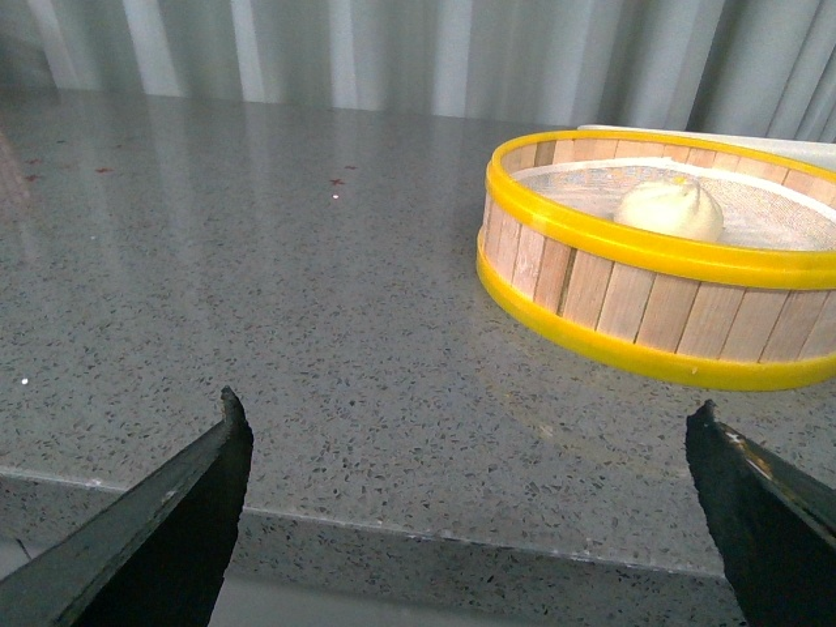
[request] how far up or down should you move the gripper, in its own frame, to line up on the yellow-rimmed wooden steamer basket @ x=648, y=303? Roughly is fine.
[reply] down 4 cm
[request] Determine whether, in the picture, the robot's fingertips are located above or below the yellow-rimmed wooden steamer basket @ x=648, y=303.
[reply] below
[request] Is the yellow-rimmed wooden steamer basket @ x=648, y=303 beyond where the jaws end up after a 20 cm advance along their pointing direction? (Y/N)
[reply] N
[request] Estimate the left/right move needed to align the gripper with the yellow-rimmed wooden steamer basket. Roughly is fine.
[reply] right 9 cm
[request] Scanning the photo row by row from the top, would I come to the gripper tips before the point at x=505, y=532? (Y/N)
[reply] Y
